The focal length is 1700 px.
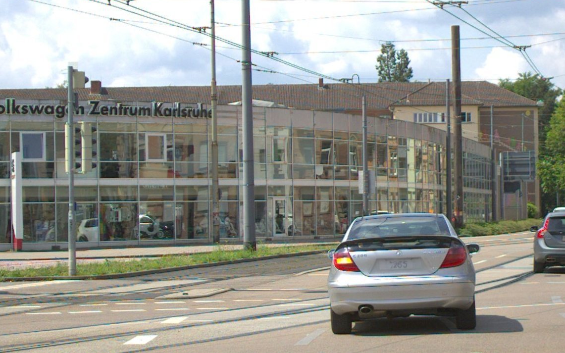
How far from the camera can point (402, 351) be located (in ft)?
54.8

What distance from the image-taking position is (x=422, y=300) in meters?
18.6

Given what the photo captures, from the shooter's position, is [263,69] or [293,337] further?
[263,69]

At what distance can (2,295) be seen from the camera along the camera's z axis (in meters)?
30.3

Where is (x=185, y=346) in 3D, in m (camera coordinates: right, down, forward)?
(-1.04, 1.81, 18.19)

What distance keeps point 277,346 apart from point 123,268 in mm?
21317

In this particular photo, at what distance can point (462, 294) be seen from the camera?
18651 millimetres

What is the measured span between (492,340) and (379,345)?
4.27 ft

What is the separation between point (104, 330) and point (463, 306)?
4.79 metres

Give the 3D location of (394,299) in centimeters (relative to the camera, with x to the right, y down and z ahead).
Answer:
(124, 134, 1863)

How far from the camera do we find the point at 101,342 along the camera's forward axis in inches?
749

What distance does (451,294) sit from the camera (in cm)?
1861

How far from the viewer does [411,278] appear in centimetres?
1860

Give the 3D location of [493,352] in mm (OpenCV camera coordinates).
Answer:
(2081, 1716, 16638)

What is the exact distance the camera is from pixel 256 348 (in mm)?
17346

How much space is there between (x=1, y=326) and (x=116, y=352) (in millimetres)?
4796

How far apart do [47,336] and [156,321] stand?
2.73 m

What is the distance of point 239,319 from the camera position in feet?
75.2

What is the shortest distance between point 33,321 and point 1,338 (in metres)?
3.43
